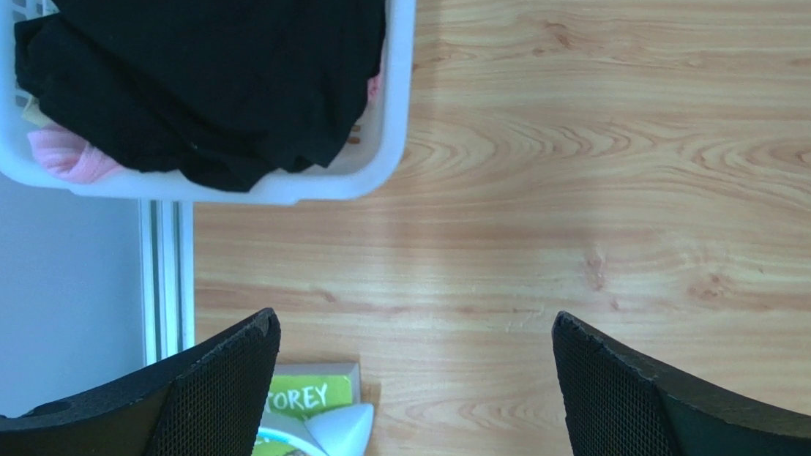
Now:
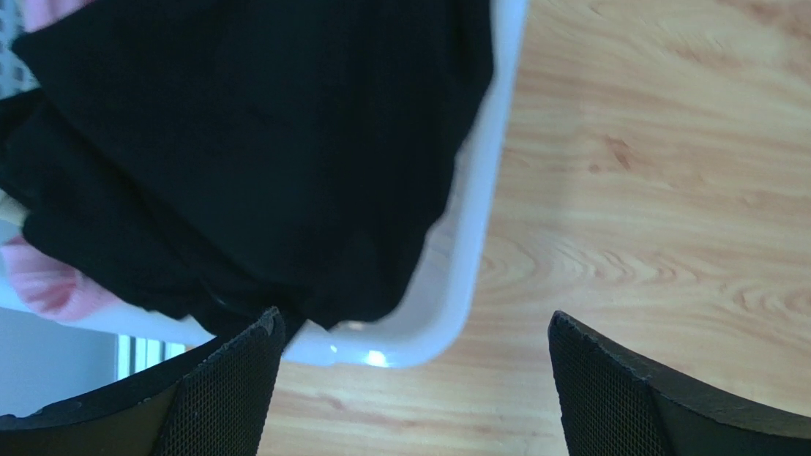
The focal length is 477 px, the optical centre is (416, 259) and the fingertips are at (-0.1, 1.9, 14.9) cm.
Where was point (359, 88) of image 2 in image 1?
out of view
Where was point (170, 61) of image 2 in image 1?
out of view
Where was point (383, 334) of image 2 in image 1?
[337, 172]
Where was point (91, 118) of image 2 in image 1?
[90, 17]
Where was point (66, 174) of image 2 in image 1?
[73, 63]
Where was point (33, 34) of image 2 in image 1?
out of view
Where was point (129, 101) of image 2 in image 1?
[119, 1]
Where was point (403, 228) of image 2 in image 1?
[343, 74]
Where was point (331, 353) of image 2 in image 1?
[295, 192]
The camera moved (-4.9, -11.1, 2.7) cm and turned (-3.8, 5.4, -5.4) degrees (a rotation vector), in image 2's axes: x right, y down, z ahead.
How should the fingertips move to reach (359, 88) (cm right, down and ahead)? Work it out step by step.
Same point in image 1: out of view, so can't triangulate
Estimated depth ≈ 23.2 cm
Right of the camera = (x − centre x) × depth ÷ focal length = (359 − 416) × 23.2 ÷ 477 = -2.8 cm
Down from the camera = (y − centre y) × depth ÷ focal length = (88 − 259) × 23.2 ÷ 477 = -8.3 cm
Offset = (right, down, depth) − fingertips = (-2.8, -8.3, 23.2) − (-0.1, 1.9, 14.9) = (-2.7, -10.2, 8.3) cm
Between the fingers? no
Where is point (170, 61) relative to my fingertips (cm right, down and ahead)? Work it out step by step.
Same point in image 1: out of view, so can't triangulate
Estimated depth ≈ 22.1 cm
Right of the camera ≈ -11.5 cm
Down from the camera ≈ -9.3 cm
Offset = (right, down, depth) − fingertips = (-11.5, -9.3, 22.1) − (-0.1, 1.9, 14.9) = (-11.4, -11.2, 7.2) cm
Between the fingers? no
